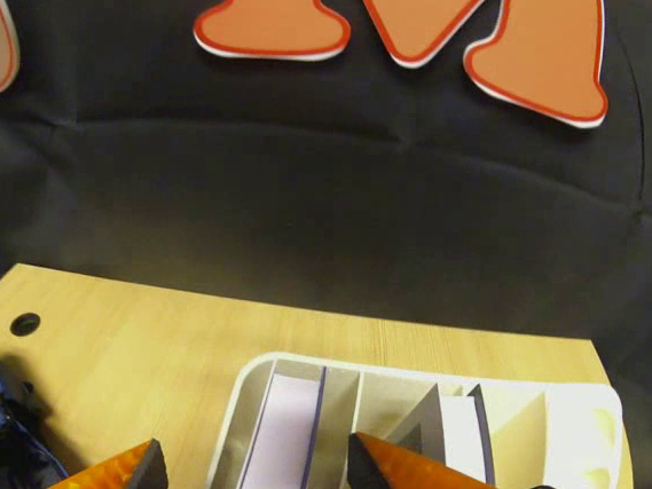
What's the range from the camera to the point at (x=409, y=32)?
25.0cm
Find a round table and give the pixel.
There isn't a round table in this view.
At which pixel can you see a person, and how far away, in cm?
I'd need a view that shows the person, and this one doesn't.
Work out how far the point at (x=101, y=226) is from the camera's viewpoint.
45.8cm
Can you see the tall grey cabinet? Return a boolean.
False
